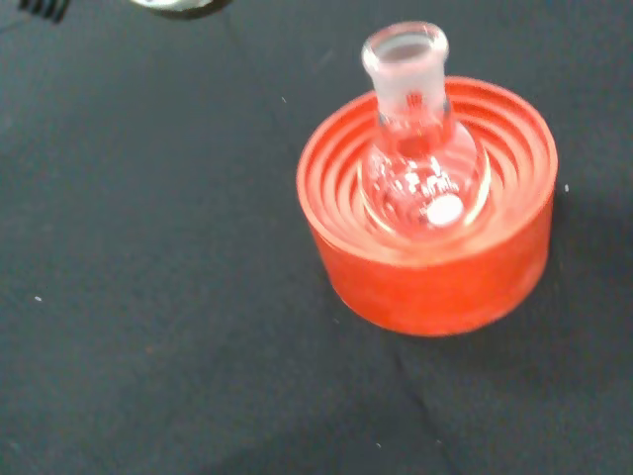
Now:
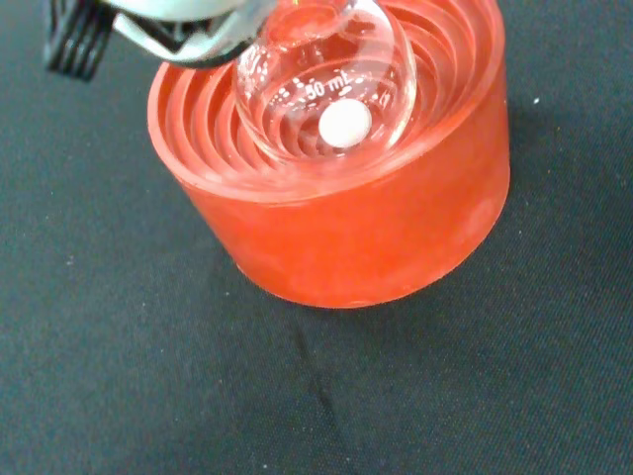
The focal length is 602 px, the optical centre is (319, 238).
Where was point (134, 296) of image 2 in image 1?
[263, 319]
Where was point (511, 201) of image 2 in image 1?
[551, 262]
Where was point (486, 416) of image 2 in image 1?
[535, 415]
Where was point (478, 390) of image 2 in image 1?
[529, 398]
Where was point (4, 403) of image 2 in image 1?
[171, 395]
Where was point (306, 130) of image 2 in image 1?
[410, 212]
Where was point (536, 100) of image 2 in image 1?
[566, 187]
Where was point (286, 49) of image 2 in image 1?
[401, 158]
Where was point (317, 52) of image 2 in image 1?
[423, 160]
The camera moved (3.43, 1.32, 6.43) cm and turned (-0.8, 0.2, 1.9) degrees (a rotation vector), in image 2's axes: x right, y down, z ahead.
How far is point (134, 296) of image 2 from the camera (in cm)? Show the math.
Match in image 1: (263, 319)
Lens distortion: small
With the camera's turn undone = (263, 319) rotated by (0.8, -0.2, -1.9) degrees = (264, 312)
Shift in x = 264 - 134 = 130 px
Pixels from centre = 264 - 319 = -55 px
Depth = (focal length · move right - pixels from centre · move ahead) / shift = (602 · 3.43 - (-55) · 6.43) / 130 = (2064.86 - (-353.65)) / 130 = 2418.51 / 130 = 18.6 cm
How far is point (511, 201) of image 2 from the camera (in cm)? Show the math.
Match in image 1: (551, 262)
Lens distortion: small
With the camera's turn undone = (551, 262) rotated by (0.8, -0.2, -1.9) degrees = (549, 246)
Shift in y = 246 - 201 = 45 px
Pixels from centre = 246 - 238 = 8 px
Depth = (focal length · move down - pixels from centre · move ahead) / shift = (602 · 1.32 - 8 · 6.43) / 45 = (794.64 - 51.44) / 45 = 743.2 / 45 = 16.5 cm
